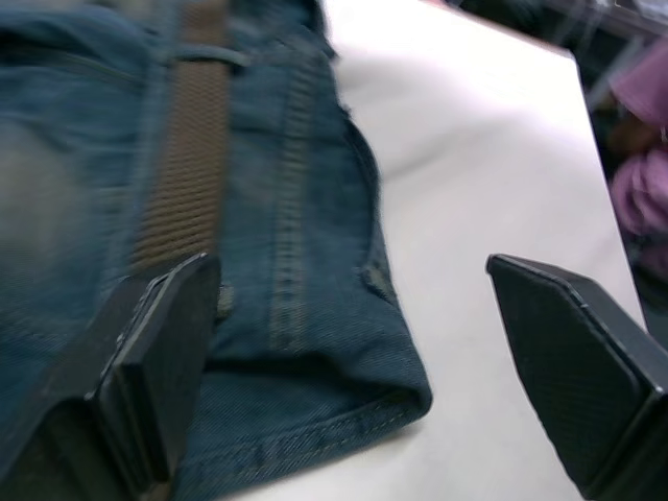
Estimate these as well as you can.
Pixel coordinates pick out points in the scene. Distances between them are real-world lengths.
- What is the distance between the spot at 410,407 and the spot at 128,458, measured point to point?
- approximately 12.0 cm
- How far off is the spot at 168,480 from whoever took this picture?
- approximately 6.9 cm
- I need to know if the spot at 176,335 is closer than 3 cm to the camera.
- no
